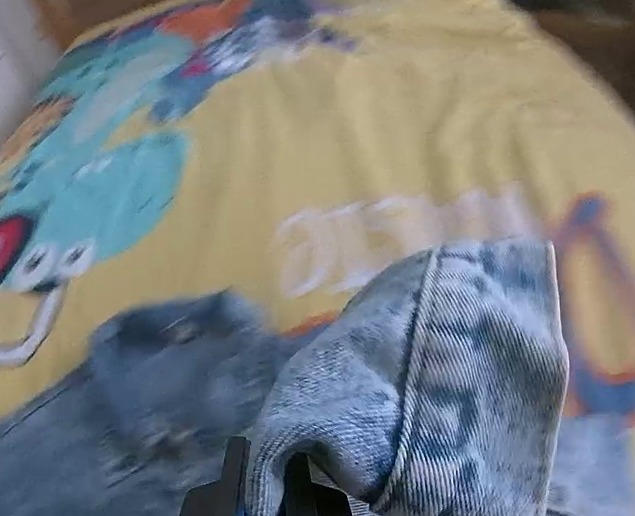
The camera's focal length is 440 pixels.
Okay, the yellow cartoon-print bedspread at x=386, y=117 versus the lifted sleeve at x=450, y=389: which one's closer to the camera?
lifted sleeve
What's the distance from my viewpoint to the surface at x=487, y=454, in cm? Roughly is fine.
10
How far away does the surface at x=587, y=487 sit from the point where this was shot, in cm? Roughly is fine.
23
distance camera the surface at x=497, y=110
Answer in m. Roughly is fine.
0.56
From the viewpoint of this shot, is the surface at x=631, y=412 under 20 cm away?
No
